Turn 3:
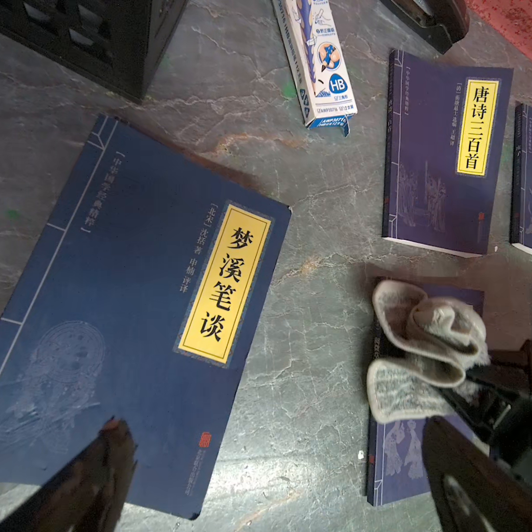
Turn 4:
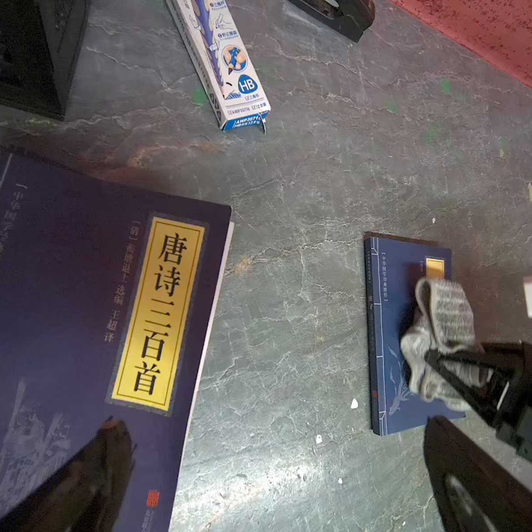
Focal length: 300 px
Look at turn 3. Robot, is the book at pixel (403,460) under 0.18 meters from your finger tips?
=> no
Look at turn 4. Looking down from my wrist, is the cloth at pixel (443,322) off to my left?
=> no
